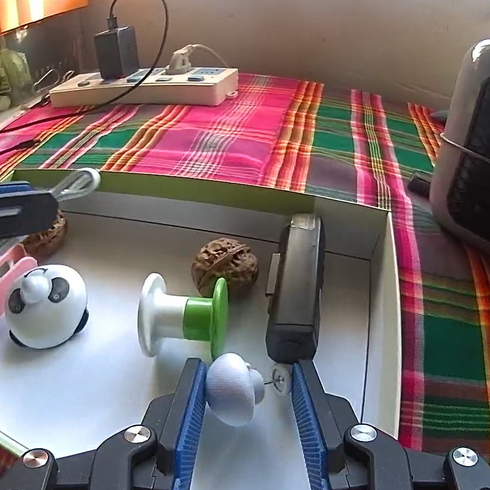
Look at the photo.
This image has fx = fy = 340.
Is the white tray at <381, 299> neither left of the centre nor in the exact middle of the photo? Yes
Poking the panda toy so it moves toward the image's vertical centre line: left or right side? Left
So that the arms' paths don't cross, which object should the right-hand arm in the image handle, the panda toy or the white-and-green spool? The white-and-green spool
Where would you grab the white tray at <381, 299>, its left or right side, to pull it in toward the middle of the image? Left
